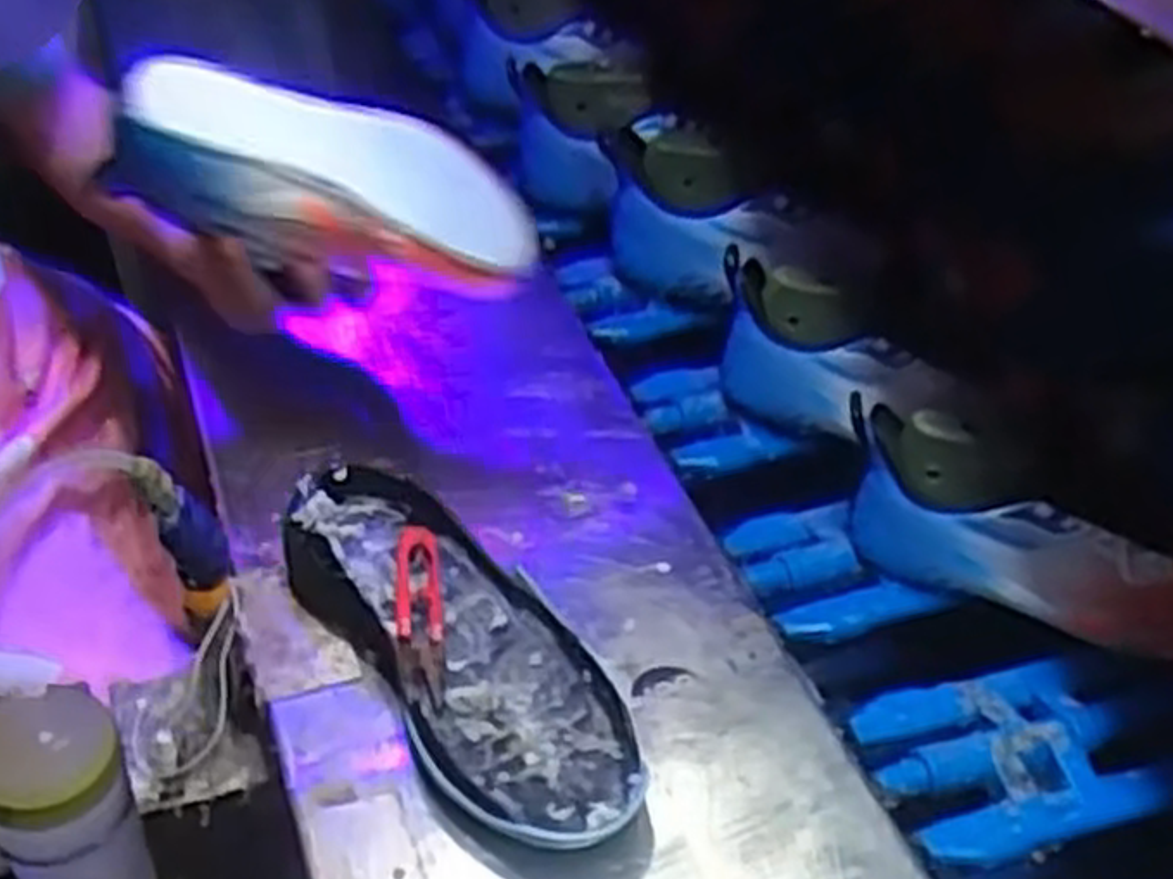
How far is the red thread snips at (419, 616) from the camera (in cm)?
60.9
